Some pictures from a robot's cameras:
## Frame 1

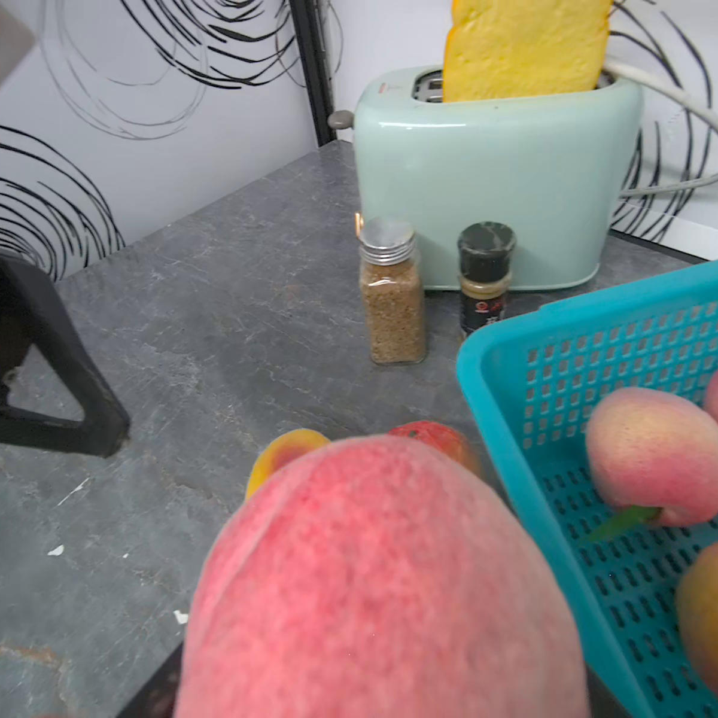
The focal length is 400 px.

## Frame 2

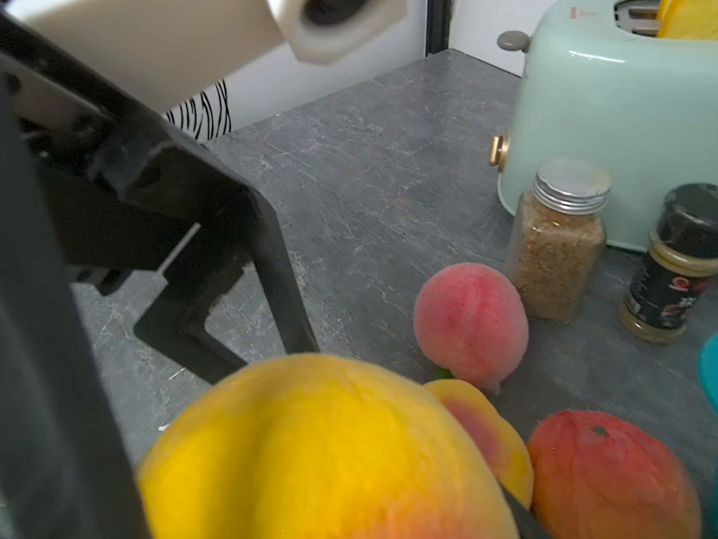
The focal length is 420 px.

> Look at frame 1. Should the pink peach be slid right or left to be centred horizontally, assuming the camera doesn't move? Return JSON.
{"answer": "left"}
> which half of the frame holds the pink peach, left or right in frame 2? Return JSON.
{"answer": "right"}
